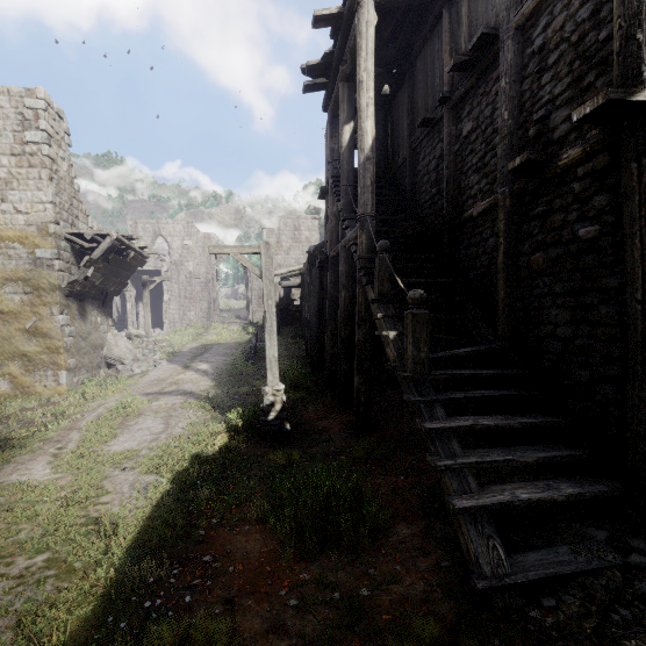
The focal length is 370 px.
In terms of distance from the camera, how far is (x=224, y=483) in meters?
6.68

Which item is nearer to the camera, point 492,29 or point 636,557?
point 636,557

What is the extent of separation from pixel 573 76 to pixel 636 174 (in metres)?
2.17

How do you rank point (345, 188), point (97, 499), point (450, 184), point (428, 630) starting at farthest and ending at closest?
1. point (345, 188)
2. point (450, 184)
3. point (97, 499)
4. point (428, 630)

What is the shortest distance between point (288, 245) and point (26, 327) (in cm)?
2822

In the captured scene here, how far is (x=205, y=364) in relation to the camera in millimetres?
18775

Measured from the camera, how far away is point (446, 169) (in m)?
9.25

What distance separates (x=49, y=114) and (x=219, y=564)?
56.2ft

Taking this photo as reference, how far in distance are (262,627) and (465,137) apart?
9583 millimetres

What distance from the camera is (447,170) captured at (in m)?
9.21

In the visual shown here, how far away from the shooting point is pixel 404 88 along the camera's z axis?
1235 centimetres

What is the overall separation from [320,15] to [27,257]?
41.8ft

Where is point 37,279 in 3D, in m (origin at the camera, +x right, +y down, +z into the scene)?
(-10.60, -1.59, 13.83)

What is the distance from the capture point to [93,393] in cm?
1363

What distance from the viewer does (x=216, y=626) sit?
3.34m

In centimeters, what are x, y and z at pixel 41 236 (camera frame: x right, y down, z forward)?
(-1045, -318, 1388)

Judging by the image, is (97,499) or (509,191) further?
(509,191)

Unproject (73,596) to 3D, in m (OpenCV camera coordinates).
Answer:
(-2.74, 3.02, 3.94)

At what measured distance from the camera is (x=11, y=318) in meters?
13.6

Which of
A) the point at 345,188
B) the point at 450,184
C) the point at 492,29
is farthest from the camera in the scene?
the point at 345,188

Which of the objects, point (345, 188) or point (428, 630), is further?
point (345, 188)

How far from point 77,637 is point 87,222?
1789cm

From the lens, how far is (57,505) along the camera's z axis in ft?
18.6
